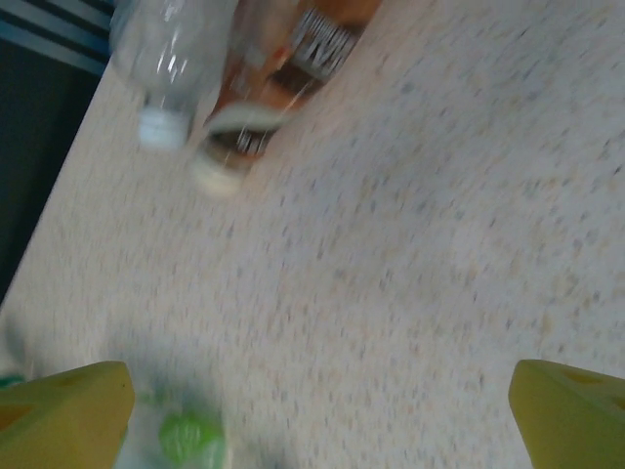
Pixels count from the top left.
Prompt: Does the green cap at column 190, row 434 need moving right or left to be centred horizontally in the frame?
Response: right

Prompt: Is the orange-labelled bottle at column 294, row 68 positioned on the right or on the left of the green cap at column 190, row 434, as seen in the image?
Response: right

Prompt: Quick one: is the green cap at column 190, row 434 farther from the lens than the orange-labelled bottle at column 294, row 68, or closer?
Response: farther

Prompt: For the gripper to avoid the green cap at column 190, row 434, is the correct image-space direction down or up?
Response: up

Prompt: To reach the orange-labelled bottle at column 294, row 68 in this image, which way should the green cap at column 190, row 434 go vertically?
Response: up

